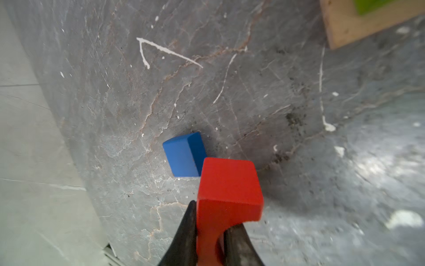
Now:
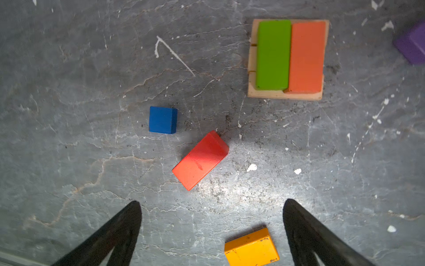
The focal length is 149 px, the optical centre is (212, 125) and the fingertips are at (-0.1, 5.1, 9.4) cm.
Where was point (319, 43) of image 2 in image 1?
out of view
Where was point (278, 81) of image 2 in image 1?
out of view
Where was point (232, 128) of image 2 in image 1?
[310, 137]
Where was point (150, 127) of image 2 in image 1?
[174, 171]
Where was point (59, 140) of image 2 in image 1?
[123, 190]
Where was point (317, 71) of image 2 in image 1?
out of view
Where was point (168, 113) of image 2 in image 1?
[183, 146]
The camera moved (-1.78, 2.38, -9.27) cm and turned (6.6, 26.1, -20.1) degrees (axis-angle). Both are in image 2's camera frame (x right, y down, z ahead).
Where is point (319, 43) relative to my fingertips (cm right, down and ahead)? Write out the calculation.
In image 1: out of view, so can't triangulate
Depth ≈ 13.8 cm
Right of the camera ≈ 9.9 cm
Down from the camera ≈ -7.1 cm
From the fingertips = (right, down, depth) - fingertips = (9.9, -7.1, 13.8) - (-0.1, 5.1, 9.4) = (10.0, -12.2, 4.4) cm
Is that point where the fingertips would close? no
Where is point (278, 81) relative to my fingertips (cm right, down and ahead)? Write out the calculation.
In image 1: out of view, so can't triangulate
Depth ≈ 14.5 cm
Right of the camera ≈ 6.4 cm
Down from the camera ≈ -4.0 cm
From the fingertips = (right, down, depth) - fingertips = (6.4, -4.0, 14.5) - (-0.1, 5.1, 9.4) = (6.5, -9.1, 5.1) cm
Is that point where the fingertips would close? no
